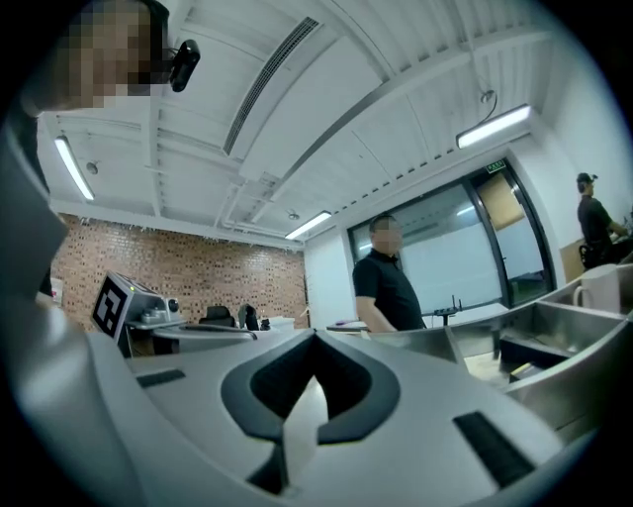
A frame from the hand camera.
Can you tell me which is farther away, the spot at (342, 228) or the spot at (237, 220)?
The spot at (342, 228).

What's the distance to the spot at (197, 313) from the camera position?
233 cm.

What's the depth to the spot at (186, 314)?
219 cm.

camera-to-spot at (272, 262) minus camera-to-spot at (441, 310)?
171 cm.

